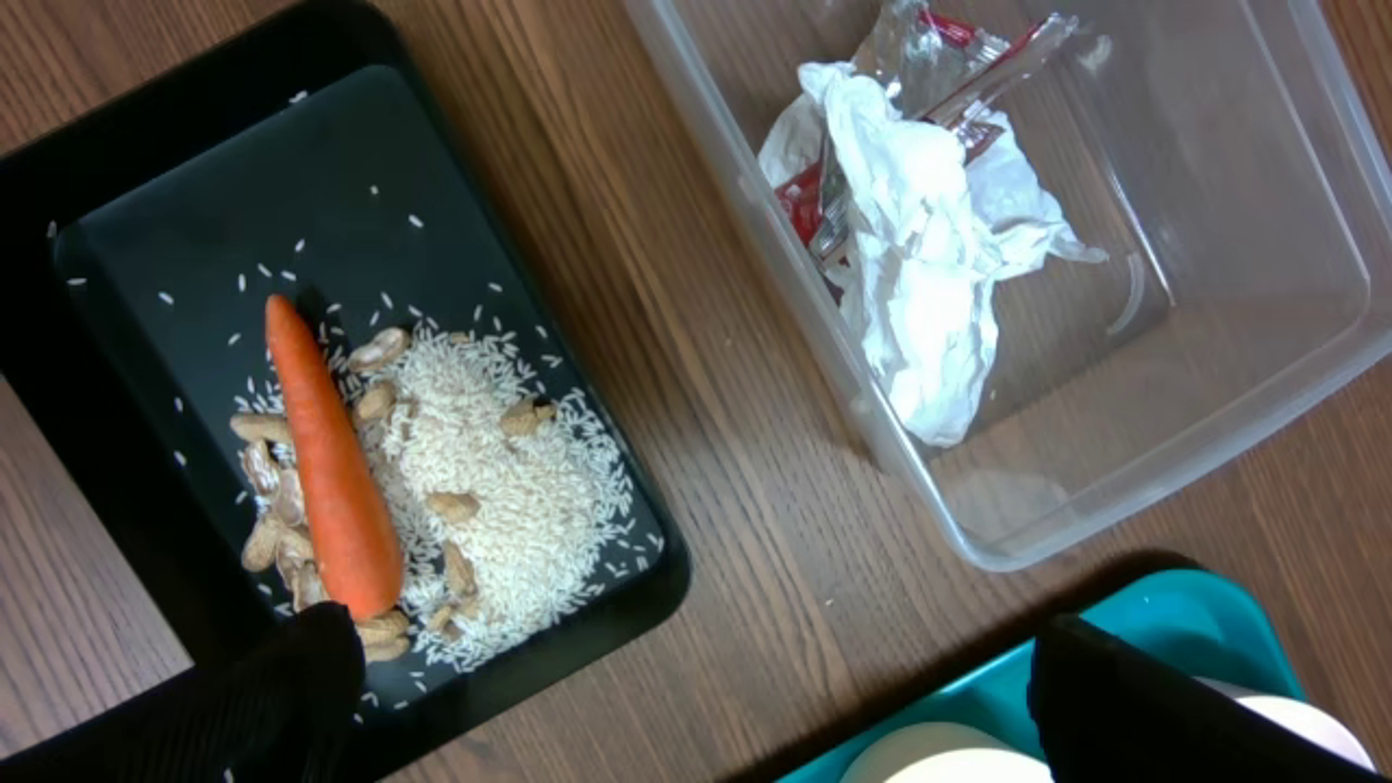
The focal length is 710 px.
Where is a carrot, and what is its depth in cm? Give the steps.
Pixel: (344, 510)
Edge pixels: (299, 316), (374, 616)
Apparent size = √((374 - 299)² + (616 - 316)²) = 309 px
Physical size ≈ 12.6 cm
Distance = focal length · physical size / apparent size = 710 · 12.6 / 309 = 29.0 cm
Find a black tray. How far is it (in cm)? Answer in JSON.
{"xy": [170, 194], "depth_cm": 29.0}
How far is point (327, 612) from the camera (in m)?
0.089
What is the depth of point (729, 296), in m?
0.312
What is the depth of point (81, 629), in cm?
29.9
